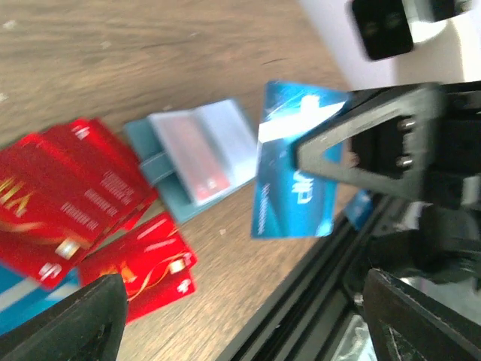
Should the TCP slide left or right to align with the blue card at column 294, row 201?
right
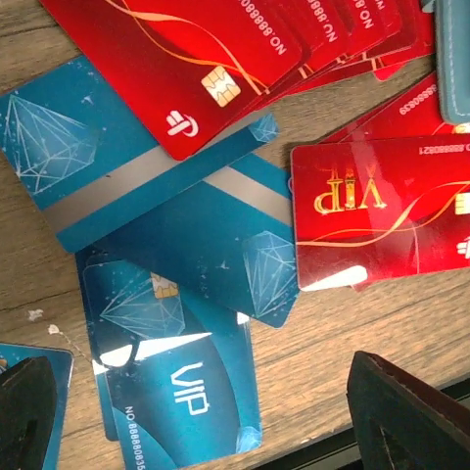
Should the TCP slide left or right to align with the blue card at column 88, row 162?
left
